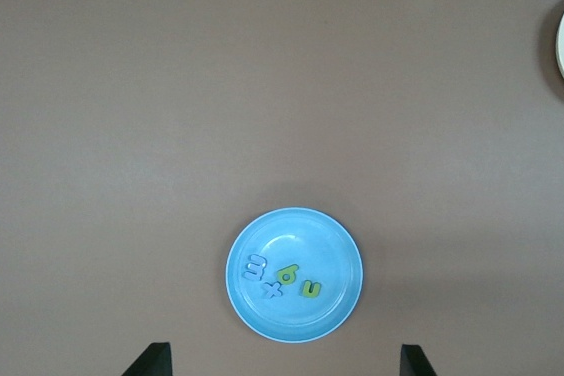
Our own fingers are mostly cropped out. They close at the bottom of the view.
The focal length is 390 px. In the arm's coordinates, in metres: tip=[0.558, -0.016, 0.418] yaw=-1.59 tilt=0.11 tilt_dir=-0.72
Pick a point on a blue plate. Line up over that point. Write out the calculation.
Blue plate: pixel (294, 265)
Spot straight below the gripper: (284, 260)
Gap right in the picture ≈ 0.014 m
Gap up in the picture ≈ -0.008 m
Picture right, in the arm's axes = (cos(yaw), sin(yaw)) = (cos(-1.59), sin(-1.59)) = (-0.019, -1.000)
Picture up, in the arm's axes = (-sin(yaw), cos(yaw)) = (1.000, -0.019)
Move = gap right · picture right + gap up · picture up = 0.014 · (-0.019, -1.000) + (-0.008) · (1.000, -0.019) = (-0.008, -0.014) m
Goal = tip + move = (0.558, -0.016) + (-0.008, -0.014) = (0.550, -0.030) m
Distance to move = √((-0.008)² + (-0.014)²) = 0.016 m
Already lined up (within 0.02 m)? 0.016 < 0.02, so yes
